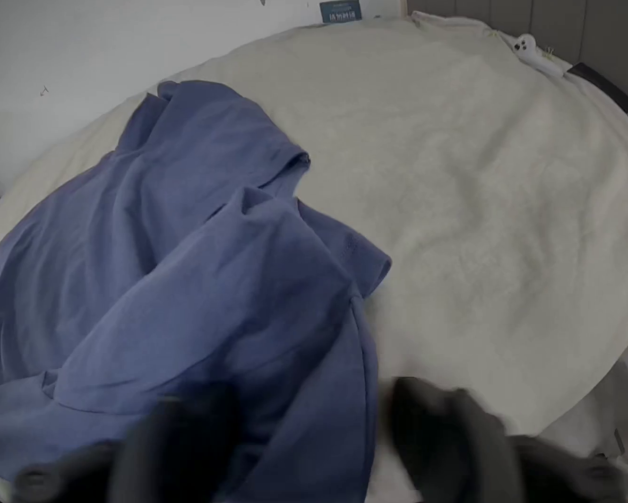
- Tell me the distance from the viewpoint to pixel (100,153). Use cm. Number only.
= 35.2
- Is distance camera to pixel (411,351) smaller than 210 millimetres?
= Yes
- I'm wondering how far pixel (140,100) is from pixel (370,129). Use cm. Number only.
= 70.2
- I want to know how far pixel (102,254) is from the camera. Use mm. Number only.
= 181
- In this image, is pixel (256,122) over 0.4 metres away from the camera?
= No
